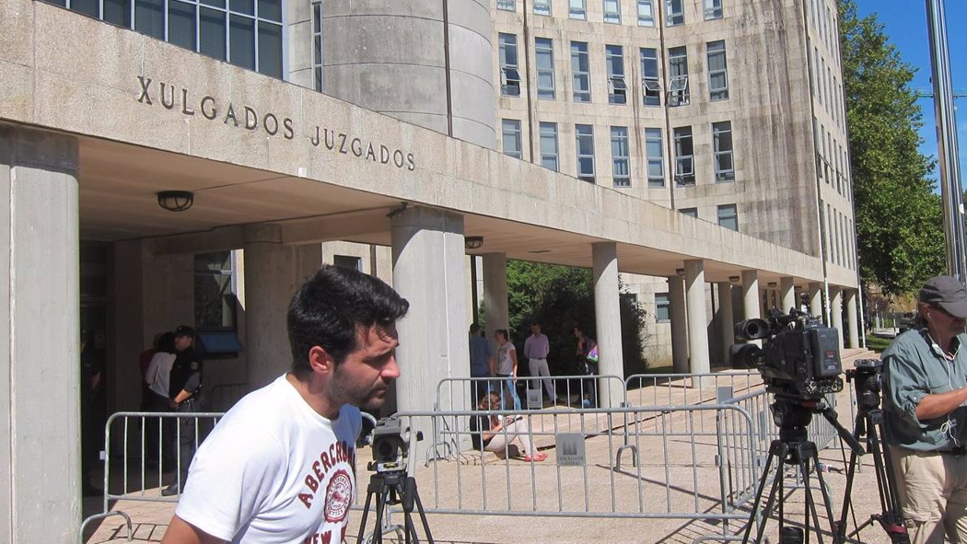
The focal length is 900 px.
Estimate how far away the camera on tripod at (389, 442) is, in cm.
374.6
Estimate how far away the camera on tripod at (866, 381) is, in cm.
417.6
